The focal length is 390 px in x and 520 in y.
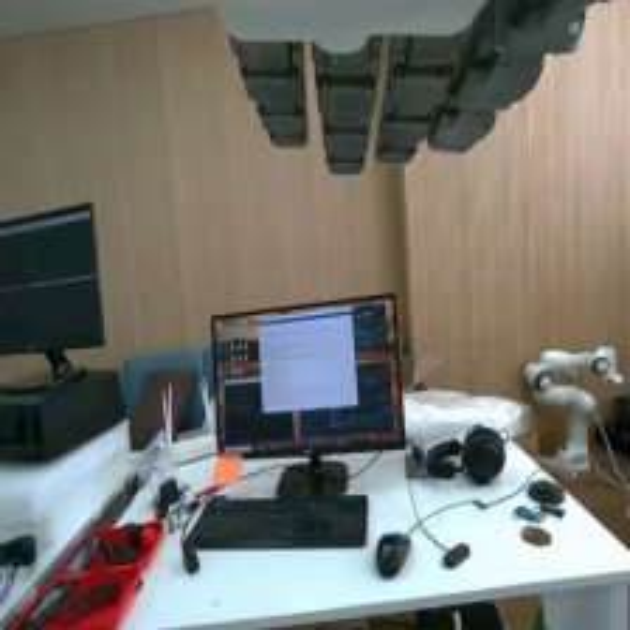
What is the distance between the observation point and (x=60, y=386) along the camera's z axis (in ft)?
3.80

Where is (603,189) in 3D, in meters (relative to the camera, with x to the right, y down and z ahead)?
(1.898, -0.624, 2.551)

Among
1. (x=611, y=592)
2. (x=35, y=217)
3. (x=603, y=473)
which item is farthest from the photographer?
(x=603, y=473)

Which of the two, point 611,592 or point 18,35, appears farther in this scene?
point 18,35

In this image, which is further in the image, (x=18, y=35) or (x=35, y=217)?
(x=18, y=35)

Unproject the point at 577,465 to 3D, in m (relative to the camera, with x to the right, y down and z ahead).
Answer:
(1.712, 0.757, 2.525)

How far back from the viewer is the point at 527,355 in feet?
8.67

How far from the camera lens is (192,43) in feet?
8.56

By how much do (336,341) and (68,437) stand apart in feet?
2.67

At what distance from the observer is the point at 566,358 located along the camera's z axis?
2.48m

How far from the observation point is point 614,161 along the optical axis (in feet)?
8.31

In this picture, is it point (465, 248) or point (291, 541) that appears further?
point (465, 248)

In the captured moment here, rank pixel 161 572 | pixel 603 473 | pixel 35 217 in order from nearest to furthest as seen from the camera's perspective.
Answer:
pixel 161 572, pixel 35 217, pixel 603 473

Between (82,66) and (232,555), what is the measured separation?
2827 millimetres

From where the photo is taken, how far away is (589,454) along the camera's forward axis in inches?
106.88

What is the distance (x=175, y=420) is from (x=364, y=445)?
1617mm

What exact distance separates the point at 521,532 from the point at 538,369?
1875mm

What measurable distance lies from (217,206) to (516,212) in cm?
202.3

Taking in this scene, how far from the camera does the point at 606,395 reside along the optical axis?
274.6cm

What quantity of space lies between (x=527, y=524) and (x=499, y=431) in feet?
0.94

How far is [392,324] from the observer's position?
106.0cm

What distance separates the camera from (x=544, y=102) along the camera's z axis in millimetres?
2491

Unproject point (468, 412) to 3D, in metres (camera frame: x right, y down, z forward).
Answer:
(0.450, 0.224, 1.158)
